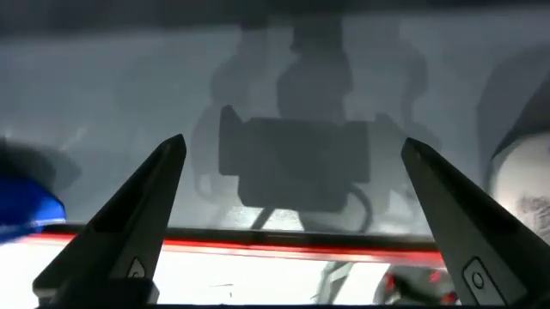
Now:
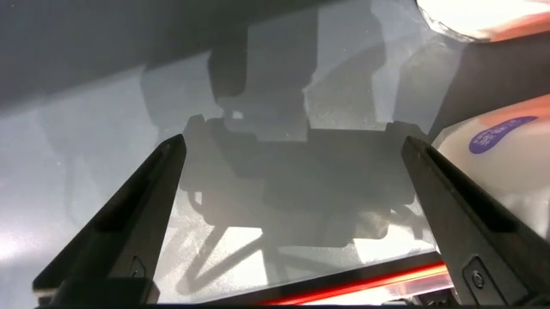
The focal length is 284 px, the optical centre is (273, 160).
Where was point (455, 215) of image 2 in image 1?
on the gripper
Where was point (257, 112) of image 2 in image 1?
[422, 79]
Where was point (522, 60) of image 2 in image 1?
out of view
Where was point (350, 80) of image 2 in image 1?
[511, 73]
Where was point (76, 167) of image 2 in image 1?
[252, 85]
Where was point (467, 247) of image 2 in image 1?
on the gripper
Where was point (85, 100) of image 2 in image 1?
[278, 32]
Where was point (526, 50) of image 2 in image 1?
out of view
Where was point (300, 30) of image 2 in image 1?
[481, 20]
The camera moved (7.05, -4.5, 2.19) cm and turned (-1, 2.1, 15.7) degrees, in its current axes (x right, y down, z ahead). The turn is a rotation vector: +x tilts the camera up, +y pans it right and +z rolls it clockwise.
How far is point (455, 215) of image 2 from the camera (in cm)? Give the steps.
In image 1: it moves with the camera, so can't triangulate
Depth ≈ 8.8 cm
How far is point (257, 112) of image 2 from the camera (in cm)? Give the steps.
In image 1: (422, 79)
Lens distortion: small
Corrected for the turn = (422, 79) rotated by (1, -2.1, -15.7) degrees = (382, 39)
Disparity in x = 382 - 257 = 125 px
Pixels from centre = 382 - 273 = 109 px
Depth = (focal length × move right - pixels from centre × move ahead) / disparity = (284 × 7.05 - 109 × 2.19) / 125 = (2002.2 - 238.71) / 125 = 1763.49 / 125 = 14.1 cm
